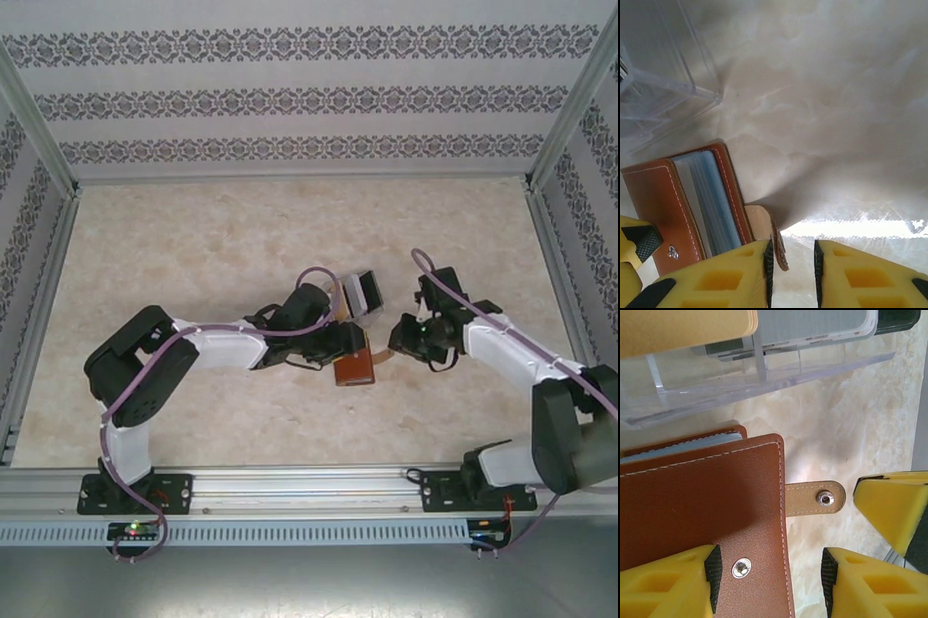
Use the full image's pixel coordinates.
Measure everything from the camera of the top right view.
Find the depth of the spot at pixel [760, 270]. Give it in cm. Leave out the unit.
6.9
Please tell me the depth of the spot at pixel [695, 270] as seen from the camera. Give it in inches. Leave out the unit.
2.7
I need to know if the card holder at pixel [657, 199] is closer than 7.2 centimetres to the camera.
no
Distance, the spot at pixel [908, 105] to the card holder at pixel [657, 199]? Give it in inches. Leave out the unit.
5.3
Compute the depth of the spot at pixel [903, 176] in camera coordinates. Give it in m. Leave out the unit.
0.107
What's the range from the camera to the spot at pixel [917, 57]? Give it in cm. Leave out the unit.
9.4
